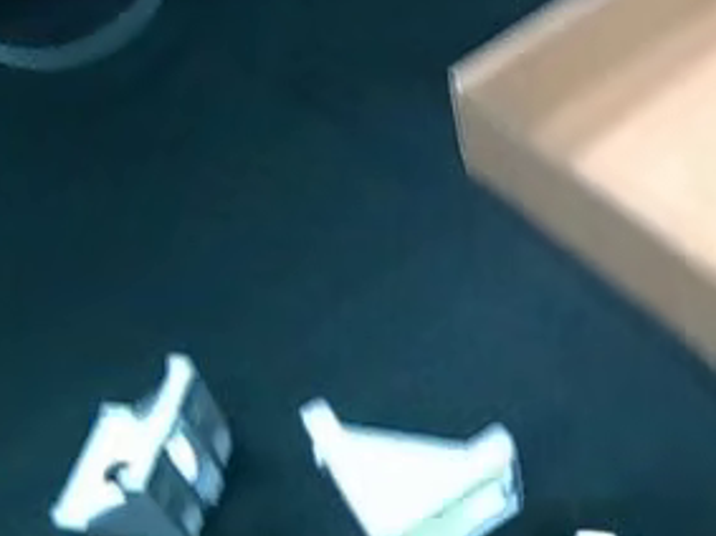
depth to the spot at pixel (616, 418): 11 inches
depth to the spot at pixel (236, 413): 12 inches
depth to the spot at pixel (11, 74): 16 inches
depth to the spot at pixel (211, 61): 16 inches
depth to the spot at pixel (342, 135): 14 inches
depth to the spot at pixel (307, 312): 13 inches
